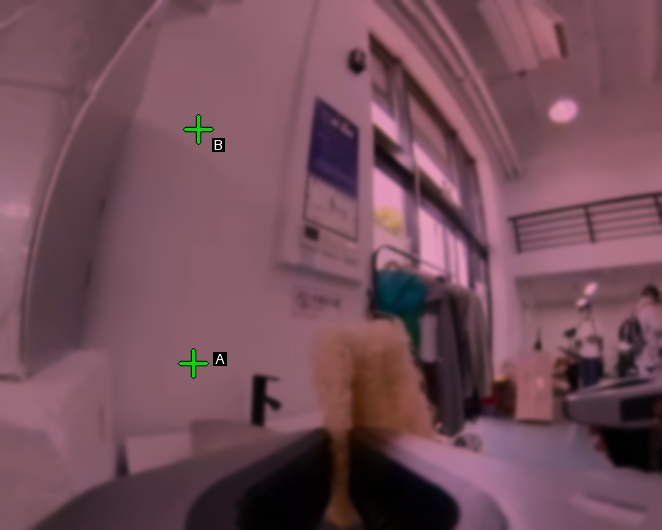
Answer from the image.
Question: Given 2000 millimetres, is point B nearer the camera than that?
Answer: yep

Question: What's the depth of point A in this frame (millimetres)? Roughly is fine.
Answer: Roughly 608 millimetres from the viewpoint.

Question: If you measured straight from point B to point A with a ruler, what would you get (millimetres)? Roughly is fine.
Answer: The distance is about 729 millimetres.

